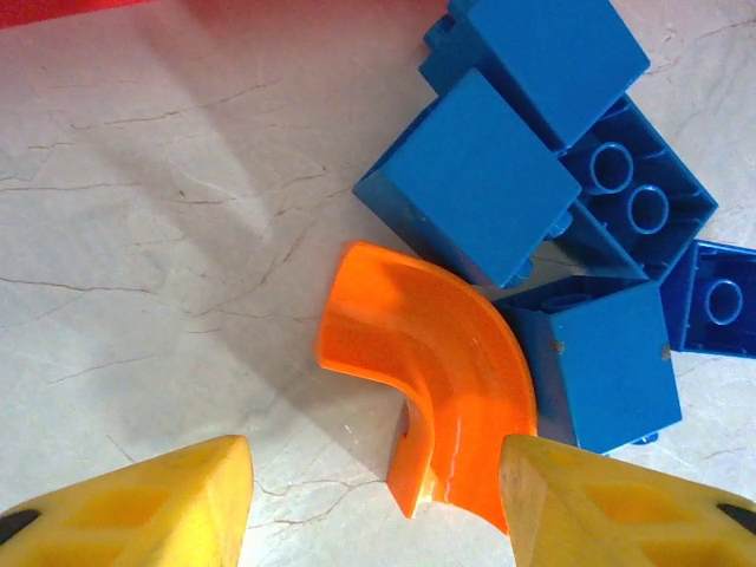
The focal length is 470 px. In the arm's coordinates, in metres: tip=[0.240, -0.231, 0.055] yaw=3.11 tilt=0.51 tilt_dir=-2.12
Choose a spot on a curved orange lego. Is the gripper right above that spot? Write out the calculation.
Curved orange lego: pixel (405, 325)
Spot straight below the gripper: (338, 409)
Gap right in the image ~ 0.017 m
Gap up in the image ~ 0.024 m
Image right, in the arm's axes = (cos(yaw), sin(yaw)) = (cos(3.11), sin(3.11)) = (-1.000, 0.032)
Image up, in the arm's axes = (-sin(yaw), cos(yaw)) = (-0.032, -1.000)
Move = gap right * image right + gap up * image up = 0.017 * (-1.000, 0.032) + 0.024 * (-0.032, -1.000) = (-0.018, -0.023) m
New position = tip + move = (0.240, -0.231) + (-0.018, -0.023) = (0.222, -0.254) m
Distance to move = sqrt((-0.018)**2 + (-0.023)**2) = 0.029 m
Lined up (within 0.02 m)? 0.029 >= 0.02, so no
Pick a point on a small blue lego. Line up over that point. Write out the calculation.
Small blue lego: pixel (592, 333)
Spot straight below the gripper: (338, 409)
Gap right in the image ~ 0.055 m
Gap up in the image ~ 0.023 m
Image right, in the arm's axes = (cos(yaw), sin(yaw)) = (cos(3.11), sin(3.11)) = (-1.000, 0.032)
Image up, in the arm's axes = (-sin(yaw), cos(yaw)) = (-0.032, -1.000)
Move = gap right * image right + gap up * image up = 0.055 * (-1.000, 0.032) + 0.023 * (-0.032, -1.000) = (-0.056, -0.021) m
New position = tip + move = (0.240, -0.231) + (-0.056, -0.021) = (0.184, -0.252) m
Distance to move = sqrt((-0.056)**2 + (-0.021)**2) = 0.060 m
Lined up to begin with (within 0.02 m)? 0.060 >= 0.02, so no
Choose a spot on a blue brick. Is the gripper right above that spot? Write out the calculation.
Blue brick: pixel (468, 186)
Spot straight below the gripper: (338, 409)
Gap right in the image ~ 0.023 m
Gap up in the image ~ 0.057 m
Image right, in the arm's axes = (cos(yaw), sin(yaw)) = (cos(3.11), sin(3.11)) = (-1.000, 0.032)
Image up, in the arm's axes = (-sin(yaw), cos(yaw)) = (-0.032, -1.000)
Move = gap right * image right + gap up * image up = 0.023 * (-1.000, 0.032) + 0.057 * (-0.032, -1.000) = (-0.025, -0.056) m
New position = tip + move = (0.240, -0.231) + (-0.025, -0.056) = (0.215, -0.287) m
Distance to move = sqrt((-0.025)**2 + (-0.056)**2) = 0.061 m
Lined up (within 0.02 m)? 0.061 >= 0.02, so no
